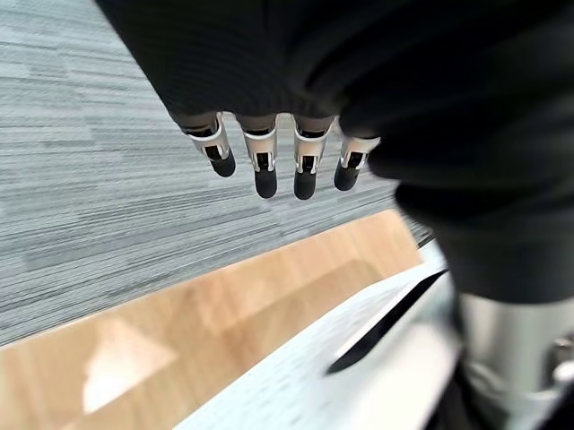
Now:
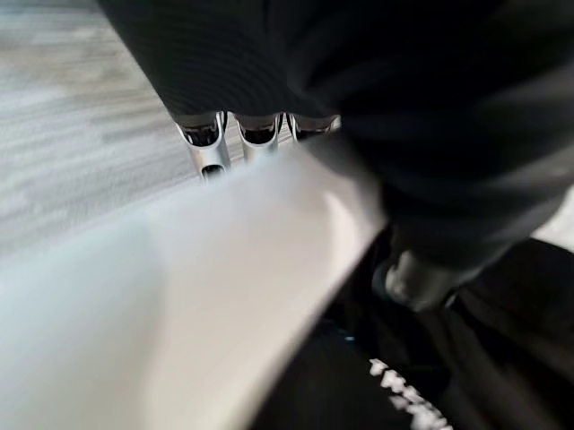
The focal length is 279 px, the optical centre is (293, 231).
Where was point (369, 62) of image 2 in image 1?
on the gripper
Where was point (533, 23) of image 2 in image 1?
on the gripper
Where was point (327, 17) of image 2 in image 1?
on the gripper
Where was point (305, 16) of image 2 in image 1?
on the gripper
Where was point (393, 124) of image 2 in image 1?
on the gripper
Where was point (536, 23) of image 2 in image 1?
on the gripper
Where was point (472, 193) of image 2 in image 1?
on the gripper
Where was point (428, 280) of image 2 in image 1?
on the gripper
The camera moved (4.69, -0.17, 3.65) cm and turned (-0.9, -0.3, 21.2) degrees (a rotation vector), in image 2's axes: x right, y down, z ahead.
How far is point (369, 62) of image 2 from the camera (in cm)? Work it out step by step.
Same point in image 1: it moves with the camera, so can't triangulate
Depth: about 4.8 cm
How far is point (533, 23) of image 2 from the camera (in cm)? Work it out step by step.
Same point in image 1: it moves with the camera, so can't triangulate
Depth: about 3.9 cm
